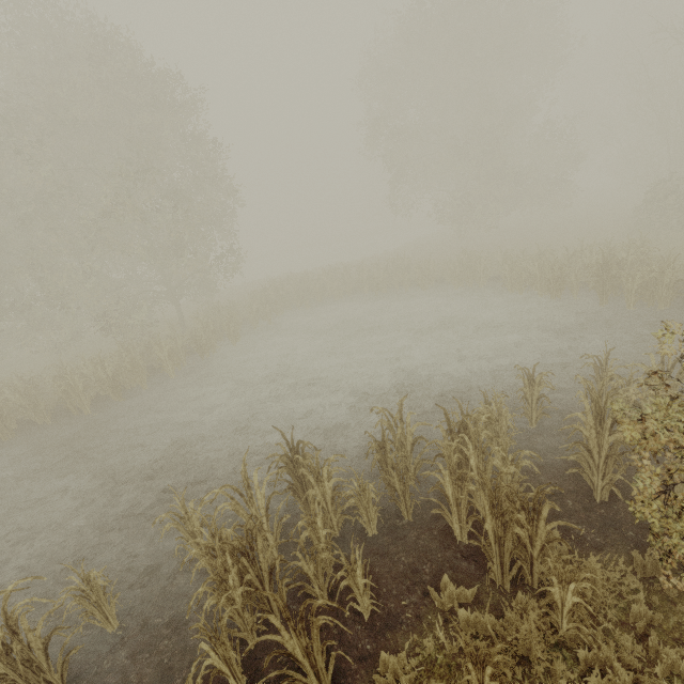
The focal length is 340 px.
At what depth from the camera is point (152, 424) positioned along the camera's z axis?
1132 cm

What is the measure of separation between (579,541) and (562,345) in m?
7.04

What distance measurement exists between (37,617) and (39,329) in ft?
59.6

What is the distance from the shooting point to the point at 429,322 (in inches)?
589

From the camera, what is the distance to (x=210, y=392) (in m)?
12.8

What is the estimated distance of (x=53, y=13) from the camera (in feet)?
55.3

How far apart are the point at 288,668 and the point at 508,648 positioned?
2657mm

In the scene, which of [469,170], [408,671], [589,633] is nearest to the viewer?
[589,633]

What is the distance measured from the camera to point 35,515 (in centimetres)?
820

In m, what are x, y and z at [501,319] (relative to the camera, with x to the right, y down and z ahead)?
(6.32, -0.91, 13.52)

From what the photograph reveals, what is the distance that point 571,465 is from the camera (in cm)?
623

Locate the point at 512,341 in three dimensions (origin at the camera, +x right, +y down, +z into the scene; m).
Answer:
(5.74, -0.02, 11.51)

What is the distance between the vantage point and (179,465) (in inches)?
349

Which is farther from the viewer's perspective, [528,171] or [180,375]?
[528,171]

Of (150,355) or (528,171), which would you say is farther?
(528,171)

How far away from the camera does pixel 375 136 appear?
2517 cm

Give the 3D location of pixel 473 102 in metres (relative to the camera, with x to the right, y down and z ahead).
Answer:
(10.29, -18.70, 26.66)

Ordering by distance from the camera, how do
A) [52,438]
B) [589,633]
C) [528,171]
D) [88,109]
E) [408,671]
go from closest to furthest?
[589,633]
[408,671]
[52,438]
[88,109]
[528,171]

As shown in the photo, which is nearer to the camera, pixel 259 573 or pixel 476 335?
pixel 259 573

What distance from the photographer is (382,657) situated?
3945 mm
